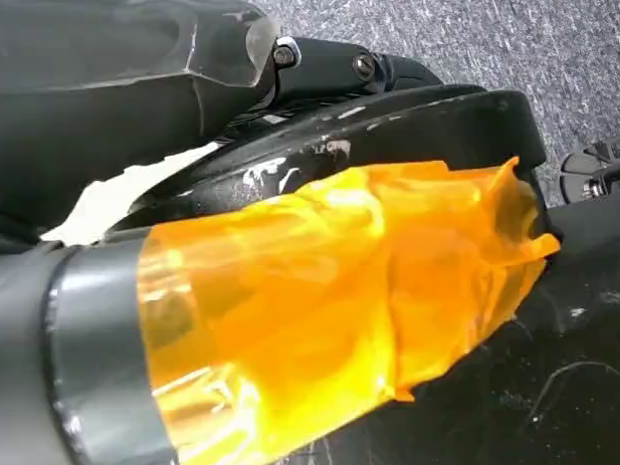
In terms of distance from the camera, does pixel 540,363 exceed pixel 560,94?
no
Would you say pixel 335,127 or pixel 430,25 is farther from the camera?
pixel 430,25
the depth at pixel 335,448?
~0.082 meters
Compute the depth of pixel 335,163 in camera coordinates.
~0.087 meters
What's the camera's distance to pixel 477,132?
~0.093 meters
